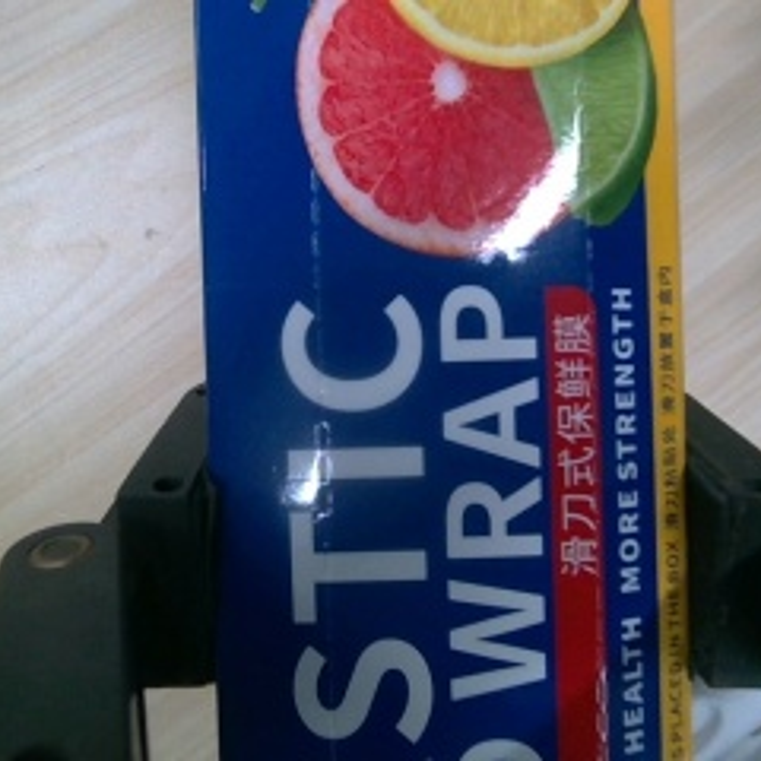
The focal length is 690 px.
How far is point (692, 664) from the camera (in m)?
0.080
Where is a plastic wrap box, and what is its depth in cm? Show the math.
Pixel: (435, 394)
Endpoints: (209, 387), (684, 373)
Size in the image = sqrt((684 - 209)^2 + (387 - 373)^2) = 475 px
Real size: about 5.5 cm
Distance from the camera = focal length * real size / size in the image = 690 * 5.5 / 475 = 8.0 cm
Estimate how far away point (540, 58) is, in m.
0.078
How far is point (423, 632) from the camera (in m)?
0.077
